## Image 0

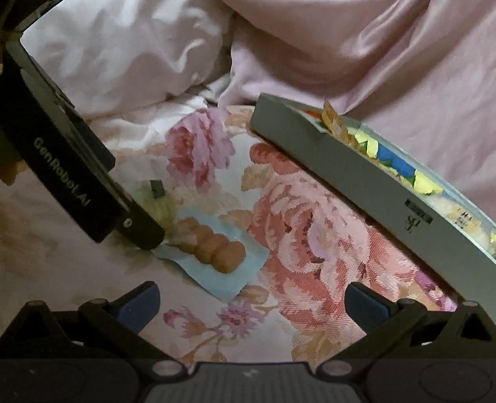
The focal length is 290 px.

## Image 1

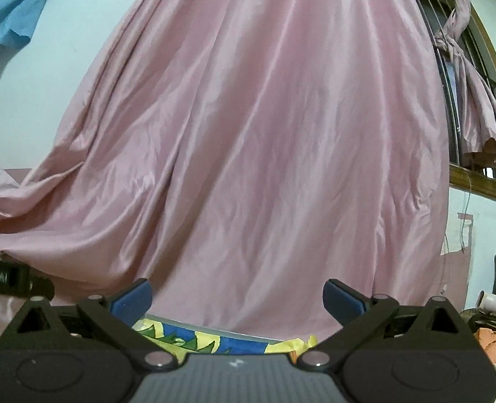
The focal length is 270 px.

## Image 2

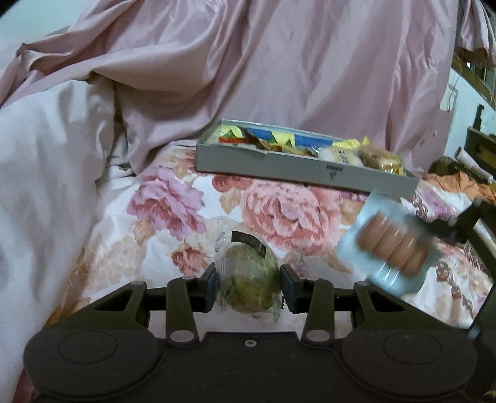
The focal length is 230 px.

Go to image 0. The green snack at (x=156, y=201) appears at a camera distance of 0.211 m.
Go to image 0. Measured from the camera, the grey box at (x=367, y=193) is 0.204 m away.
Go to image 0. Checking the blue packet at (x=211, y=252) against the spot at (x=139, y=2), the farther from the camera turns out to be the spot at (x=139, y=2).
